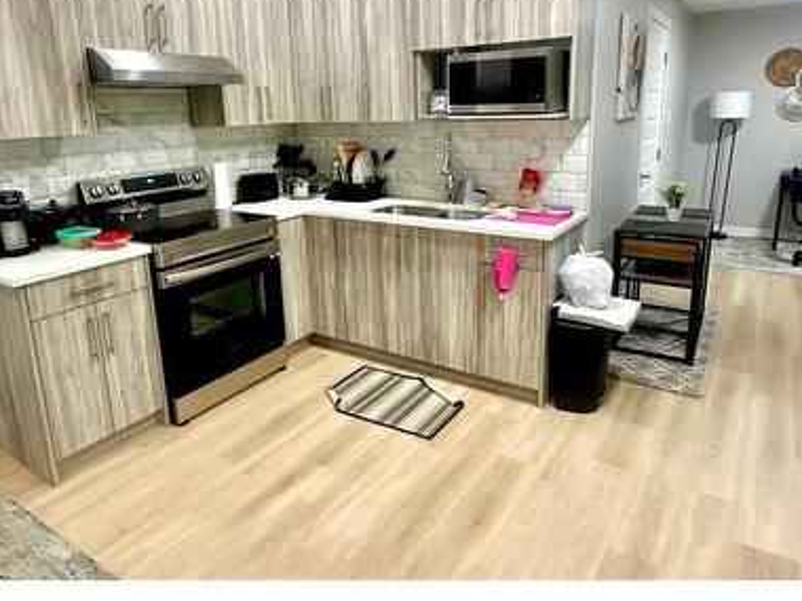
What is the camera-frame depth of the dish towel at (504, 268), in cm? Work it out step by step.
Opposite edges: (505, 245), (505, 296)
Actual size across the view: about 23.5 cm
Size in the image = 296 - 245 = 51 px
Focal length: about 540 px
Depth = focal length * actual size / size in the image = 540 * 23.5 / 51 = 248.8 cm
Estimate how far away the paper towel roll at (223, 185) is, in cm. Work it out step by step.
Opposite edges: (221, 161), (225, 209)
Actual size across the view: about 28.7 cm
Size in the image = sqrt((225 - 221)^2 + (209 - 161)^2) = 48 px
Depth = focal length * actual size / size in the image = 540 * 28.7 / 48 = 322.9 cm
